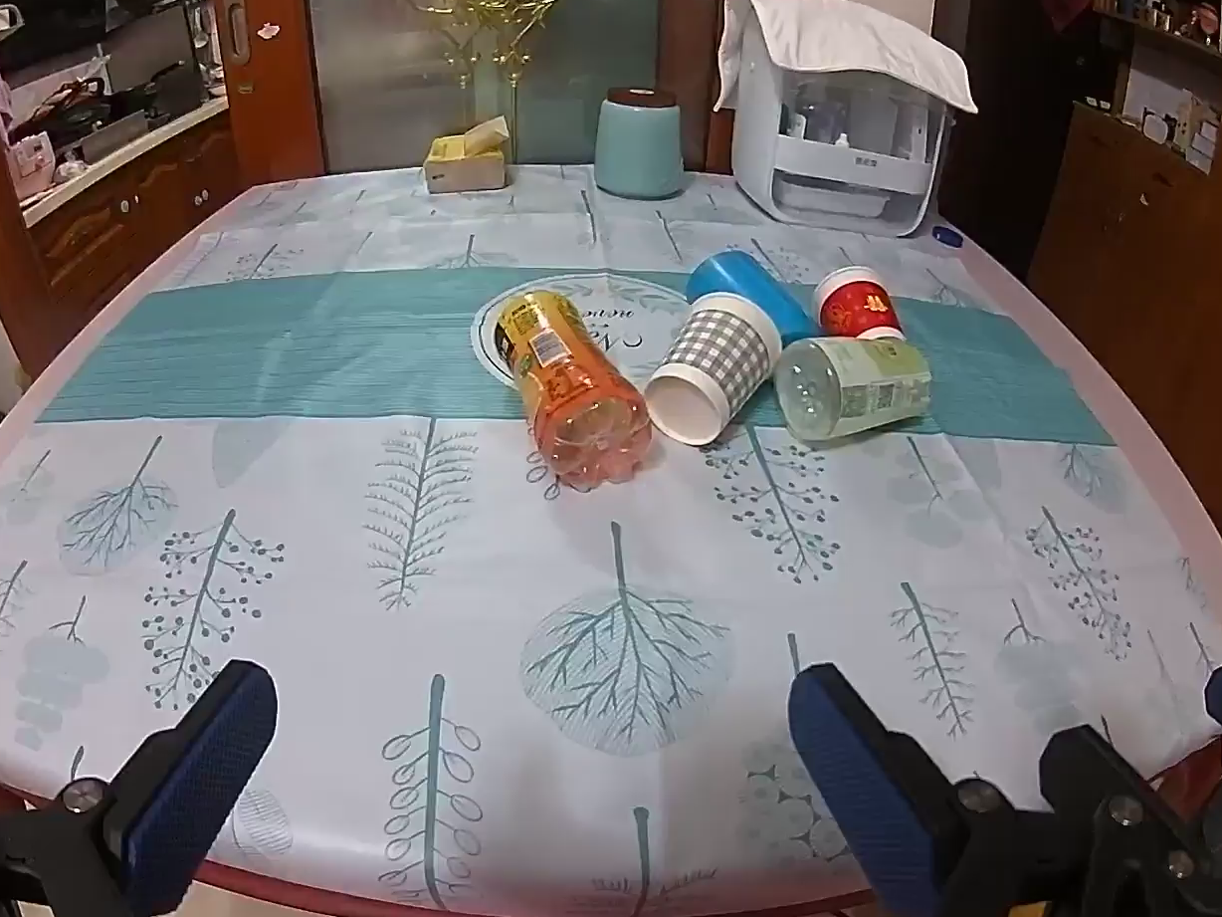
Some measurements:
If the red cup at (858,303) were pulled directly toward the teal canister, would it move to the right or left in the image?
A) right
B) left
B) left
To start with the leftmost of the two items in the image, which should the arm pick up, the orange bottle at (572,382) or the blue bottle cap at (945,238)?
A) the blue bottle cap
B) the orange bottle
B) the orange bottle
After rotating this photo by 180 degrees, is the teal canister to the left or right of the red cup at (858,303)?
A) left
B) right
B) right
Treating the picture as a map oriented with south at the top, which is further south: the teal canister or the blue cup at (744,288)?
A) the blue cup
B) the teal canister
B) the teal canister
